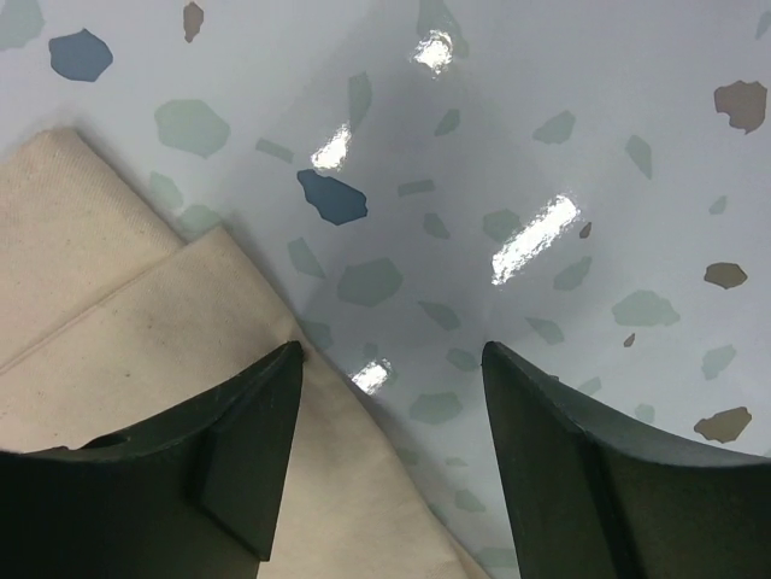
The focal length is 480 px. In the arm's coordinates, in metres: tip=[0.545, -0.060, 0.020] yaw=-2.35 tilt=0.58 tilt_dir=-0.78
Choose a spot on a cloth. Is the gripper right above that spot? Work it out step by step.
Cloth: at (166, 337)
Spot straight below the gripper: (390, 347)
Offset right in the image ~ -0.071 m
Offset up in the image ~ 0.005 m
Image right, in the arm's axes = (cos(yaw), sin(yaw)) = (cos(-2.35), sin(-2.35)) = (-0.703, -0.711)
Image up, in the arm's axes = (-sin(yaw), cos(yaw)) = (0.711, -0.703)
Move = offset right * image right + offset up * image up = -0.071 * (-0.703, -0.711) + 0.005 * (0.711, -0.703) = (0.053, 0.047) m
Target = tip + move = (0.545, -0.060) + (0.053, 0.047) = (0.598, -0.013) m
Distance to move = sqrt(0.053**2 + 0.047**2) = 0.071 m
Lined up (within 0.02 m)? 0.071 >= 0.02, so no
